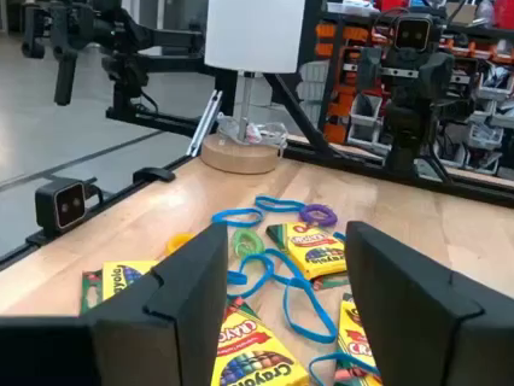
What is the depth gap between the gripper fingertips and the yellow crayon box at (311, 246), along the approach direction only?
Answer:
293 millimetres.
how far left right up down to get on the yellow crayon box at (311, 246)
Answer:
Right by 62 millimetres, down by 183 millimetres.
